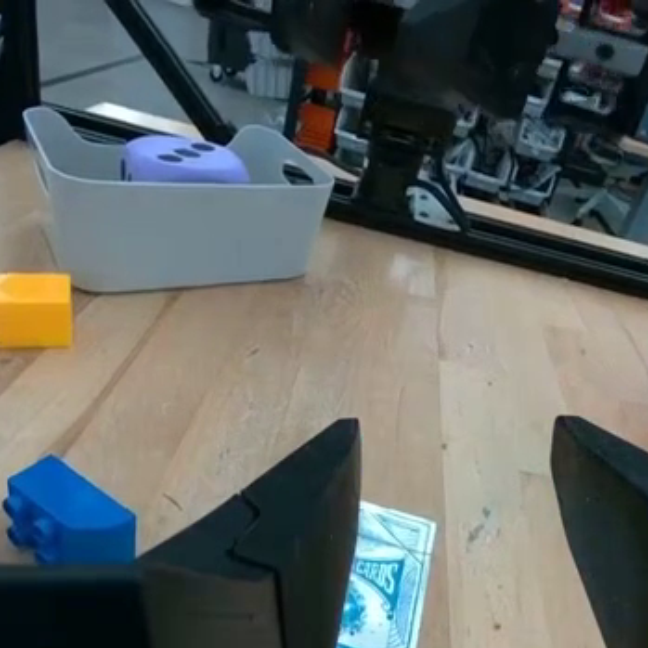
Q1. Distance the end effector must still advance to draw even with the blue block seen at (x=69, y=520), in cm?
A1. 8.5 cm

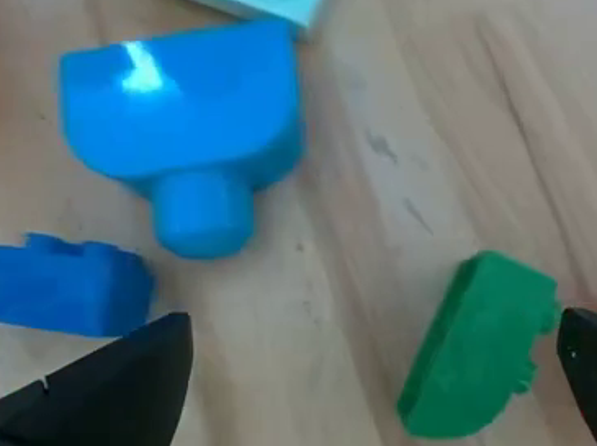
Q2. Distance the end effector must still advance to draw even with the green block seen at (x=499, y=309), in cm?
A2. 1.4 cm

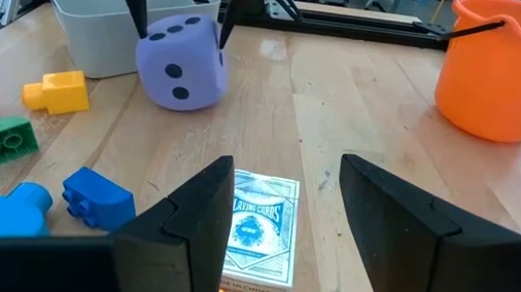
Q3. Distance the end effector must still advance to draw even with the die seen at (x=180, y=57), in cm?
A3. 23.2 cm

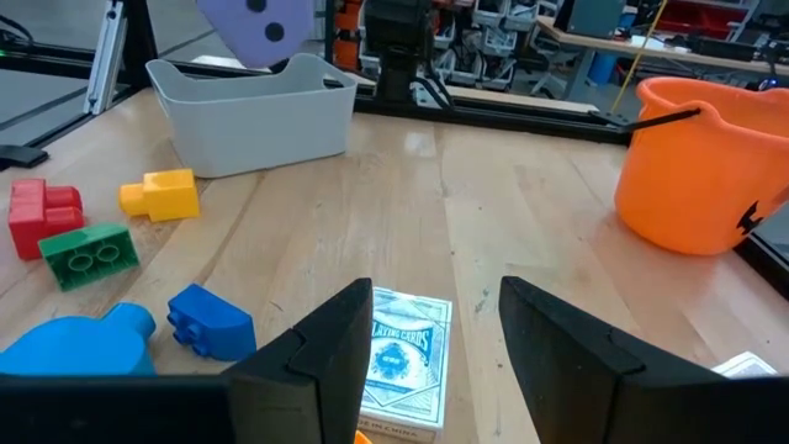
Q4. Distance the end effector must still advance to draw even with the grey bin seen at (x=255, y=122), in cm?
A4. 29.5 cm

